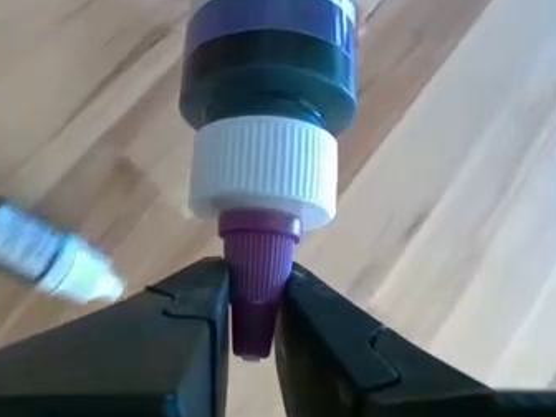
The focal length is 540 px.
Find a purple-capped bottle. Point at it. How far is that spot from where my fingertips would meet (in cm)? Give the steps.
Where the fingertips would meet: at (256, 279), depth ~ 10.9 cm
Purple-capped bottle: at (268, 71), depth ~ 9.3 cm
Ahead = object depth - fingertip depth = 9.3 - 10.9 = -1.6 cm
Right of the fingertips ~ 0.1 cm
Down from the fingertips ~ -3.8 cm
Distance = sqrt(ahead**2 + right**2 + down**2) = sqrt((-1.6)**2 + 0.1**2 + (-3.8)**2) = 4.1 cm
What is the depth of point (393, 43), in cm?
23.0
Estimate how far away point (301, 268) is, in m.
0.10
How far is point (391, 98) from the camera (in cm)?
23.0
